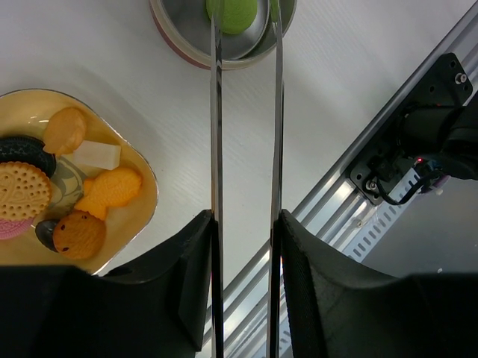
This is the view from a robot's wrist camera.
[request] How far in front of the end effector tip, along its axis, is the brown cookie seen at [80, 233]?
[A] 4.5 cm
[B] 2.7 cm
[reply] A
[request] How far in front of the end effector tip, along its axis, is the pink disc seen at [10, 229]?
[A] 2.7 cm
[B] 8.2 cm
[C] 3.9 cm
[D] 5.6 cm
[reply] C
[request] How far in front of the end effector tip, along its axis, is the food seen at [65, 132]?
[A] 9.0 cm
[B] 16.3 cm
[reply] A
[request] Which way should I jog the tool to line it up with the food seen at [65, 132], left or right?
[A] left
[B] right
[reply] A
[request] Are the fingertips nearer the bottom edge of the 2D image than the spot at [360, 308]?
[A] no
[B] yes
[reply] A
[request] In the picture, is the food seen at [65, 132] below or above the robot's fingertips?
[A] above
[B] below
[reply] A
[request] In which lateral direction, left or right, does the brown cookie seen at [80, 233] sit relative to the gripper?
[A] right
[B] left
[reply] B
